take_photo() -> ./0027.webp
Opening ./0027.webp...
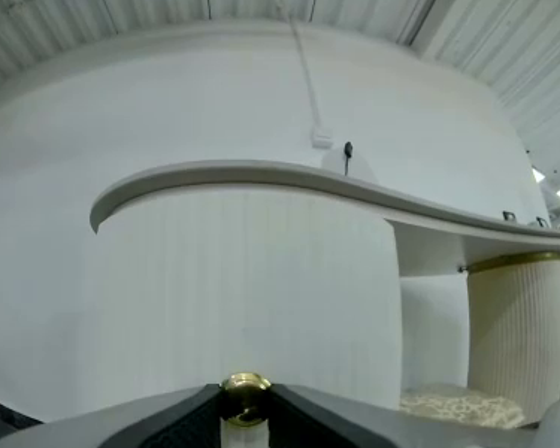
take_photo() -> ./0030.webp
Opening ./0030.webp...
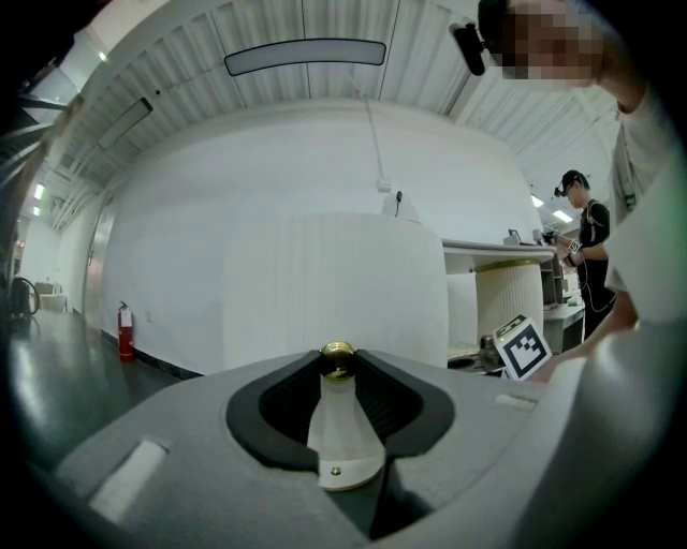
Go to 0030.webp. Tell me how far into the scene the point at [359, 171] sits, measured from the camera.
101.8 cm
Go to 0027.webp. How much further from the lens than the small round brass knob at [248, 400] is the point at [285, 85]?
106.6 cm
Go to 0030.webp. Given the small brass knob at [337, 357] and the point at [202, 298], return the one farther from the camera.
the point at [202, 298]
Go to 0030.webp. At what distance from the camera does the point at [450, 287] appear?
87.2 cm
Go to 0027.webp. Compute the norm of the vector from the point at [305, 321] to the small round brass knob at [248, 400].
5.6 cm
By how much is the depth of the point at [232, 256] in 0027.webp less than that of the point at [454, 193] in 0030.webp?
90.7 cm
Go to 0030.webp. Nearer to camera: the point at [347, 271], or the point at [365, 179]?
the point at [347, 271]
